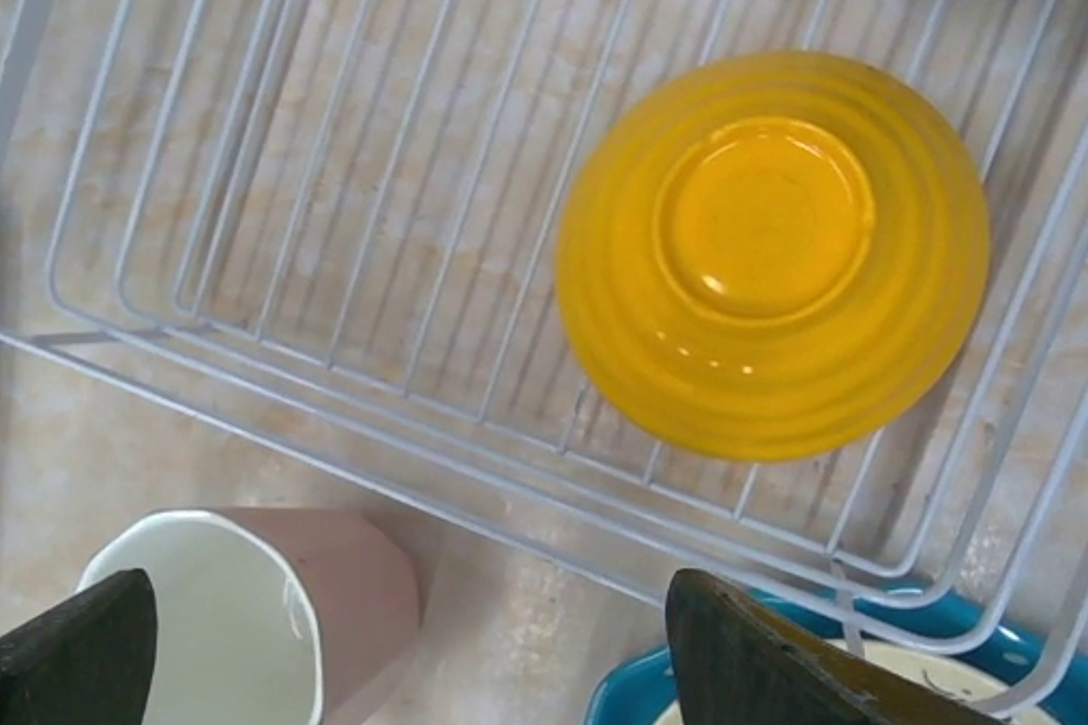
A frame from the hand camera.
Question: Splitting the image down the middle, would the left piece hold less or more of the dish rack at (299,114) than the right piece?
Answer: more

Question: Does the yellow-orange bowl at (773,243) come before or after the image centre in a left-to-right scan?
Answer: after

